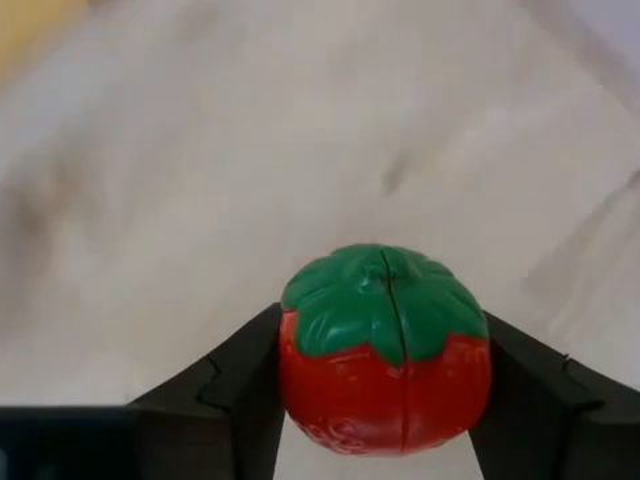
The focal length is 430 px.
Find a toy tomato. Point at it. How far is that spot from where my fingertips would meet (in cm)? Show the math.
Where the fingertips would meet: pixel (358, 320), depth ~ 11.0 cm
Toy tomato: pixel (384, 346), depth ~ 7.0 cm
Ahead = object depth - fingertip depth = 7.0 - 11.0 = -4.0 cm
Right of the fingertips ~ 0.1 cm
Down from the fingertips ~ -0.3 cm
Distance = sqrt(ahead**2 + right**2 + down**2) = sqrt((-4.0)**2 + 0.1**2 + (-0.3)**2) = 4.0 cm
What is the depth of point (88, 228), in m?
0.120
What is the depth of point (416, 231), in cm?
13.3
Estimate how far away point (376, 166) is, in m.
0.127
